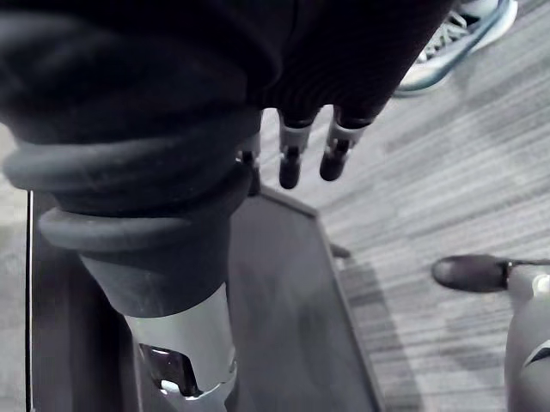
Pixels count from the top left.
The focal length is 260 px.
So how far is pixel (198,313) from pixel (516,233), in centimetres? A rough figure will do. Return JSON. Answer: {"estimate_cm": 64}
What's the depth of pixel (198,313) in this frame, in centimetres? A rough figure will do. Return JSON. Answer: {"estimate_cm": 8}
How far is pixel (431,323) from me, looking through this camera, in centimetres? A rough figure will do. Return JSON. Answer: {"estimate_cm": 55}
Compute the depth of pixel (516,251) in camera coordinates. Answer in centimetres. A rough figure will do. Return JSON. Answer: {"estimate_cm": 49}
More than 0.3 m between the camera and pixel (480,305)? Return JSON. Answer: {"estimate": true}
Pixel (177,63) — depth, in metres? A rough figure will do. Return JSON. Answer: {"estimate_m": 0.04}
